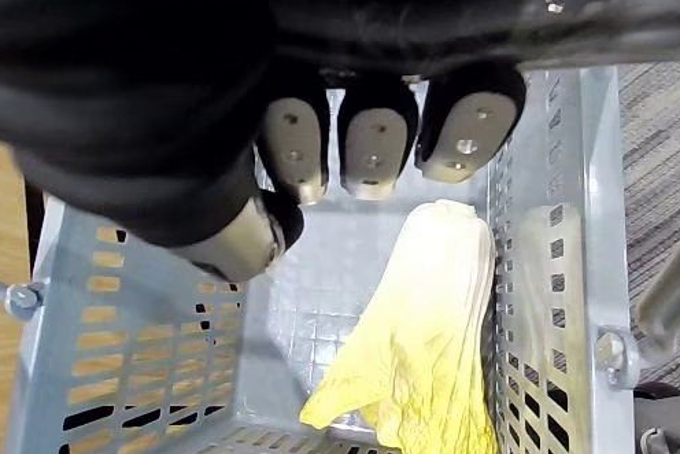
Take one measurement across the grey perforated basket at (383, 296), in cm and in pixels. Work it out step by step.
Real span ~ 24.6 cm
Endpoints: (45, 296), (625, 296)
Apparent span = 625 - 45 = 580 px
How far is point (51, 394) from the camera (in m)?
0.21
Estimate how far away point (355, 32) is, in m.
0.07
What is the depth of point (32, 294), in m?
0.20
